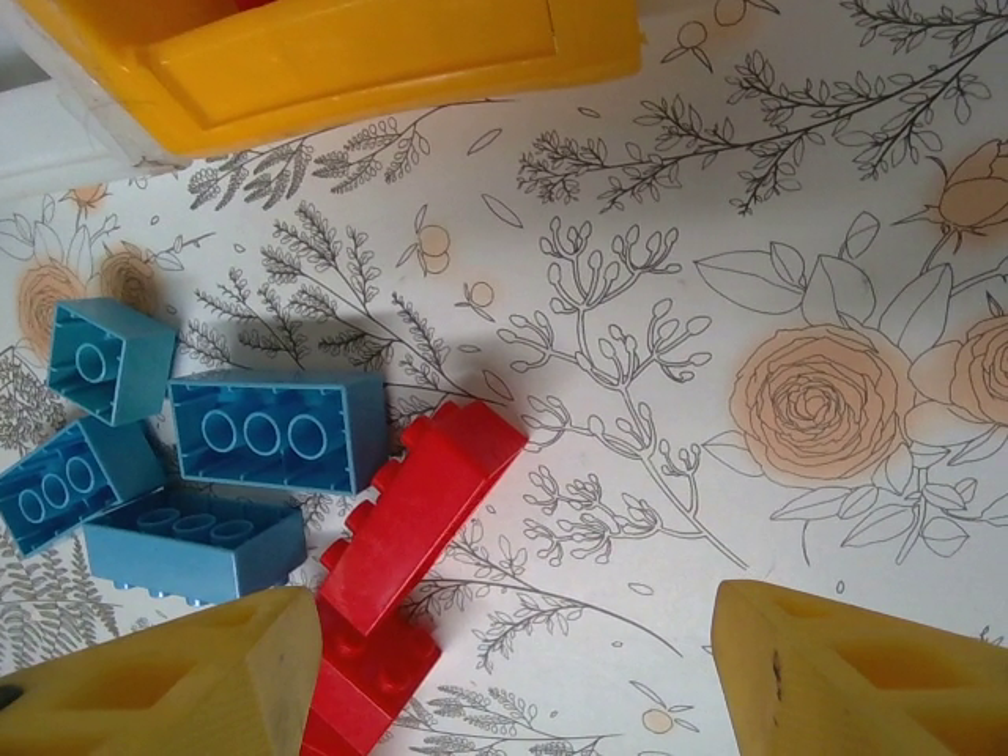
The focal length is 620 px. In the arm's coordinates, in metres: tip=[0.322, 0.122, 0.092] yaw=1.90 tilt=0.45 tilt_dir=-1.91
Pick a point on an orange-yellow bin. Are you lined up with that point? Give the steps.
Orange-yellow bin: pixel (363, 63)
Spot straight below the gripper: (617, 463)
Offset right in the image ≈ -0.046 m
Offset up in the image ≈ 0.096 m
Image right, in the arm's axes = (cos(yaw), sin(yaw)) = (cos(1.90), sin(1.90)) = (-0.323, 0.946)
Image up, in the arm's axes = (-sin(yaw), cos(yaw)) = (-0.946, -0.323)
Move = offset right * image right + offset up * image up = -0.046 * (-0.323, 0.946) + 0.096 * (-0.946, -0.323) = (-0.076, -0.075) m
New position = tip + move = (0.322, 0.122) + (-0.076, -0.075) = (0.246, 0.047) m
Distance to move = sqrt((-0.076)^2 + (-0.075)^2) = 0.107 m
Lined up (within 0.02 m)? 0.107 >= 0.02, so no
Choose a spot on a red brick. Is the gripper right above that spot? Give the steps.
Red brick: pixel (418, 504)
Spot straight below the gripper: (617, 463)
Offset right in the image ≈ -0.043 m
Offset up in the image ≈ -0.005 m
Image right, in the arm's axes = (cos(yaw), sin(yaw)) = (cos(1.90), sin(1.90)) = (-0.323, 0.946)
Image up, in the arm's axes = (-sin(yaw), cos(yaw)) = (-0.946, -0.323)
Move = offset right * image right + offset up * image up = -0.043 * (-0.323, 0.946) + (-0.005) * (-0.946, -0.323) = (0.019, -0.039) m
New position = tip + move = (0.322, 0.122) + (0.019, -0.039) = (0.341, 0.083) m
Distance to move = sqrt(0.019^2 + (-0.039)^2) = 0.043 m
Lined up (within 0.02 m)? 0.043 >= 0.02, so no
